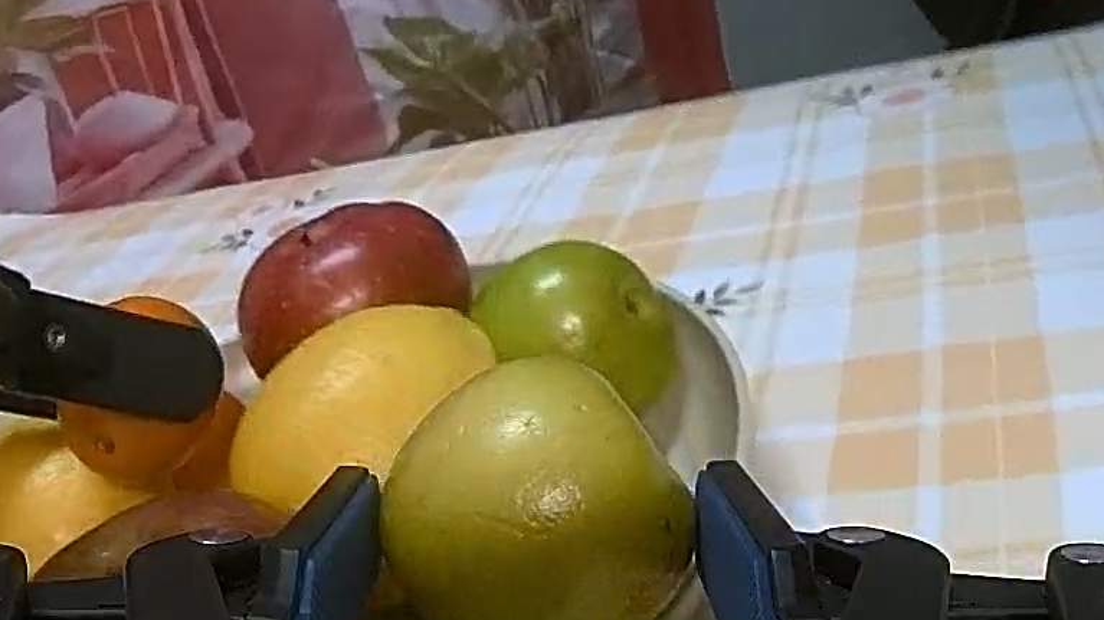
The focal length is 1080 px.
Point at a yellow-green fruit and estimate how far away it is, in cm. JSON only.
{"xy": [534, 518], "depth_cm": 12.1}
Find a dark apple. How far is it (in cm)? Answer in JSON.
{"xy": [351, 258], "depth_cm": 24.7}
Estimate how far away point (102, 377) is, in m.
0.17
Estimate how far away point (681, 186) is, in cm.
37.2
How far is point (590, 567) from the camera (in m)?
0.12
